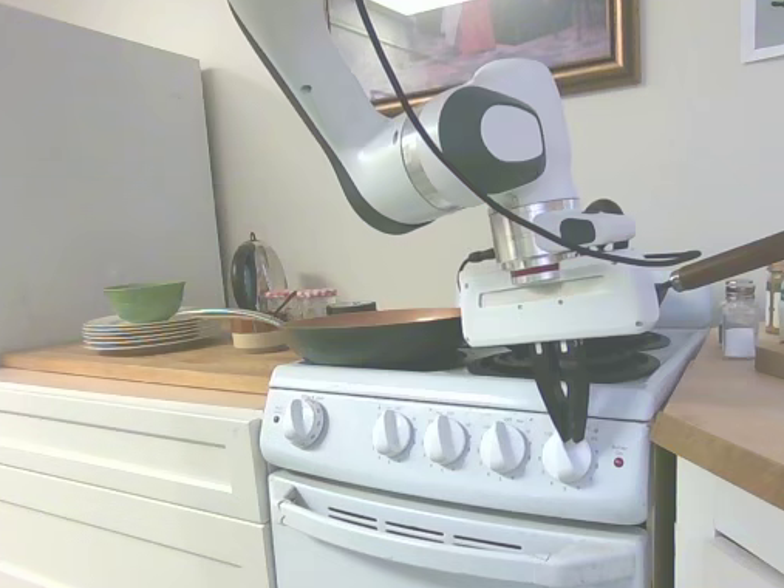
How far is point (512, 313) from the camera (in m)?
0.587
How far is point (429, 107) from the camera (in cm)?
47.5
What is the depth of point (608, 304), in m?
0.522
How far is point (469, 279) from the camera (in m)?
0.615
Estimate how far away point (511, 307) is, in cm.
58.8
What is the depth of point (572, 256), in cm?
52.5
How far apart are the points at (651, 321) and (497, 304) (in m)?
0.151
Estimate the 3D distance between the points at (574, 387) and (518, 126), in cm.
23.8
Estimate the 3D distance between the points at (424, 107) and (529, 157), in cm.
9.2
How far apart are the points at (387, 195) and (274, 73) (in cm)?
13.3
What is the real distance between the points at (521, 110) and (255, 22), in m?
0.211
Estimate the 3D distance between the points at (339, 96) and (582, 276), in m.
0.259
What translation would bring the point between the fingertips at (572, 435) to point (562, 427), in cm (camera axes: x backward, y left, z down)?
0.7, 1.1, -0.9
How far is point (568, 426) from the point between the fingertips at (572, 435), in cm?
1.7
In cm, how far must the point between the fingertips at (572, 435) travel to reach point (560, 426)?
1.7
